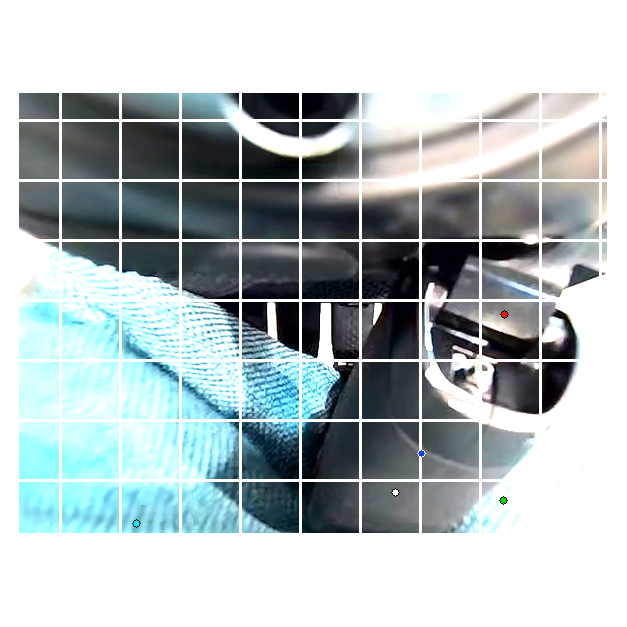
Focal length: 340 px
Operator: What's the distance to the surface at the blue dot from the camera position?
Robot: About 6.3 centimeters from the camera.
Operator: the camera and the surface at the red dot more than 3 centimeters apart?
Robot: Yes
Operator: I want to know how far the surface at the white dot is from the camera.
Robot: It's roughly 6.8 centimeters from the lens.
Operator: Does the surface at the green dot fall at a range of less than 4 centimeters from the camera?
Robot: No
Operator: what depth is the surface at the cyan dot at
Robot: That's 7.0 centimeters.
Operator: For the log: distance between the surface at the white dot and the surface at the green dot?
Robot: roughly 3.2 centimeters
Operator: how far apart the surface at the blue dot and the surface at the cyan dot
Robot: It comes to 5.8 centimeters.
